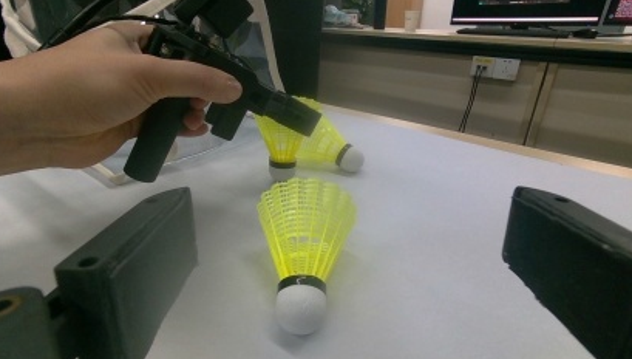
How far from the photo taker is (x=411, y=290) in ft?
0.67

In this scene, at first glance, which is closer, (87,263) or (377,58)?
(87,263)

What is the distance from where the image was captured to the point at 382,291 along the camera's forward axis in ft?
0.67

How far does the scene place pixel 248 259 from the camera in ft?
0.75

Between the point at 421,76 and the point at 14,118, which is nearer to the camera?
the point at 14,118

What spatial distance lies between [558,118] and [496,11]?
62.3 cm

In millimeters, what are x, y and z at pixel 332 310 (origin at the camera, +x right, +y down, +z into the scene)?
(10, 74, 191)

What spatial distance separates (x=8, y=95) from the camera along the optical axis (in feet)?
0.56

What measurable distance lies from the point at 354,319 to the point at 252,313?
0.187 ft

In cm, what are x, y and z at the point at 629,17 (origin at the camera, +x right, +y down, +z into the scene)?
(126.8, -65.3, 133.6)

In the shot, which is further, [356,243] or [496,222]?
[496,222]

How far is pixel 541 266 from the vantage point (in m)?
0.08

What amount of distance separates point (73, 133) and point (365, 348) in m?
0.20

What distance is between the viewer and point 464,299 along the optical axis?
0.20 metres

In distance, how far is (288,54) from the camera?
1362mm

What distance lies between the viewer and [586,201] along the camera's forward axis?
0.30 metres

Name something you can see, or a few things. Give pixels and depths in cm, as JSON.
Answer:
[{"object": "loose shuttlecock", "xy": [305, 240], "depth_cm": 19.2}]

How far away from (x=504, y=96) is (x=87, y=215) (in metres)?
1.59
